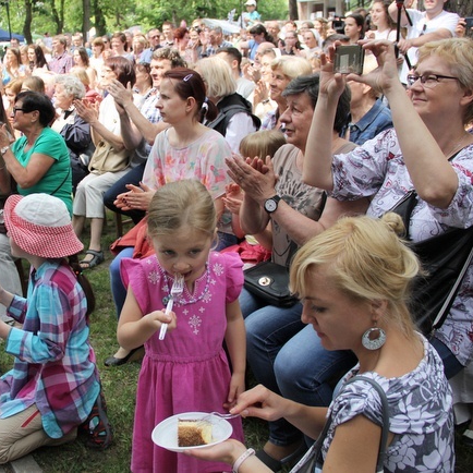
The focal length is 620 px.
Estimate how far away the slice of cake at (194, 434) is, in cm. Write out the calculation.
Edge pixels: (177, 433), (212, 433)
Physical size ~ 10.9 cm
Apparent size = 212 - 177 = 35 px
Depth = focal length * physical size / apparent size = 620 * 10.9 / 35 = 193.1 cm
